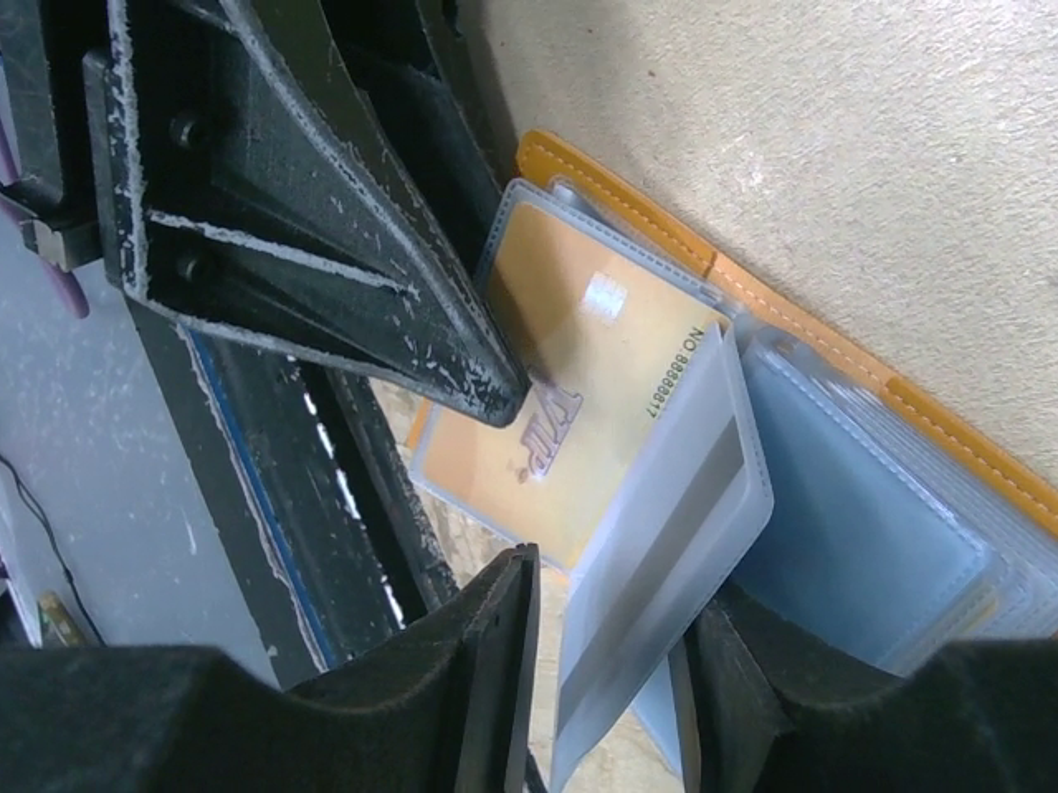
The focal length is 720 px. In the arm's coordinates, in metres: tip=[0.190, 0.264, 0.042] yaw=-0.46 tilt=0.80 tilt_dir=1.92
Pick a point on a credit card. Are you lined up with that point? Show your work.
Credit card: at (605, 331)
Where the gripper would land if it went straight down: (613, 526)
Offset right in the picture ≈ -0.011 m
Offset up in the picture ≈ 0.038 m
Picture right, in the arm's axes = (cos(yaw), sin(yaw)) = (cos(-0.46), sin(-0.46)) = (0.896, -0.444)
Picture up, in the arm's axes = (-sin(yaw), cos(yaw)) = (0.444, 0.896)
Move = offset right * picture right + offset up * picture up = -0.011 * (0.896, -0.444) + 0.038 * (0.444, 0.896) = (0.007, 0.039) m
Target = tip + move = (0.190, 0.264) + (0.007, 0.039) = (0.197, 0.303) m
Distance to move = sqrt(0.007^2 + 0.039^2) = 0.040 m
Lined up (within 0.02 m)? 0.040 >= 0.02, so no
